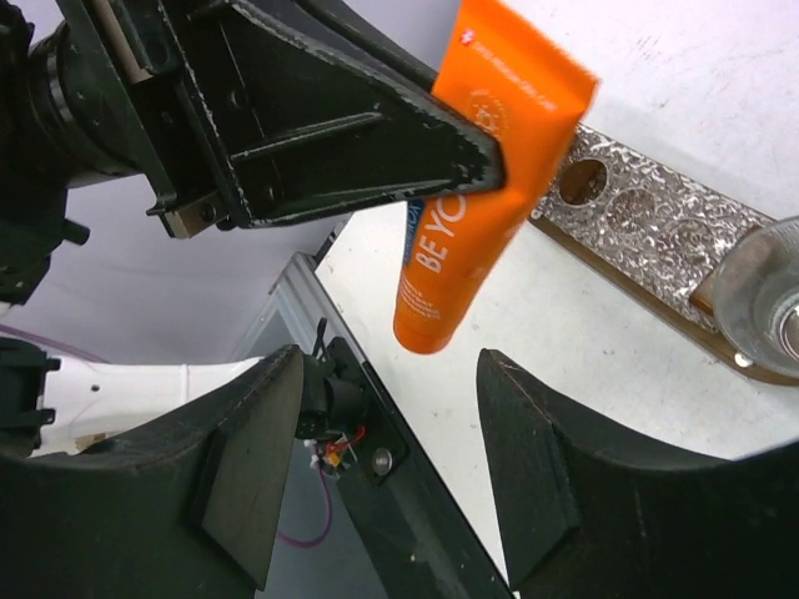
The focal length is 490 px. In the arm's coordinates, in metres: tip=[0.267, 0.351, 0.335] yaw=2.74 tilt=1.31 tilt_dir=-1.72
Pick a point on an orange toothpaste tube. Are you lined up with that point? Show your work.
Orange toothpaste tube: at (506, 77)
Going straight down, the gripper lands at: (680, 427)
Gap right in the image ≈ 0.059 m (measured parallel to the ground, though from here the point appears left of the landing spot)
Gap up in the image ≈ 0.056 m
Image right, in the arm's axes = (cos(yaw), sin(yaw)) = (cos(2.74), sin(2.74)) = (-0.920, 0.391)
Image up, in the arm's axes = (-sin(yaw), cos(yaw)) = (-0.391, -0.920)
Move = gap right × image right + gap up × image up = 0.059 × (-0.920, 0.391) + 0.056 × (-0.391, -0.920) = (-0.076, -0.028) m
Goal = tip + move = (0.267, 0.351) + (-0.076, -0.028) = (0.191, 0.323) m
Distance to move = √((-0.076)² + (-0.028)²) = 0.081 m
Lined up (within 0.02 m)? 0.081 ≥ 0.02, so no
